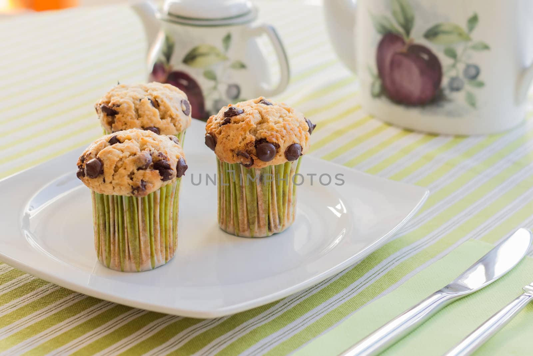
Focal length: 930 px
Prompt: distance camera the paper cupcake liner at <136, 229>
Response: approx. 19.0 in

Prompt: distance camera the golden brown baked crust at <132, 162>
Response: approx. 18.7 in

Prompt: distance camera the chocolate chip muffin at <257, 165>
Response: approx. 19.9 in

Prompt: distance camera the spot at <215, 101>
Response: approx. 25.8 in

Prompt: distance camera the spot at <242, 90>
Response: approx. 26.0 in

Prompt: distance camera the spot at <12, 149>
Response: approx. 24.8 in

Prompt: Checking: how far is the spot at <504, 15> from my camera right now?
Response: approx. 23.8 in

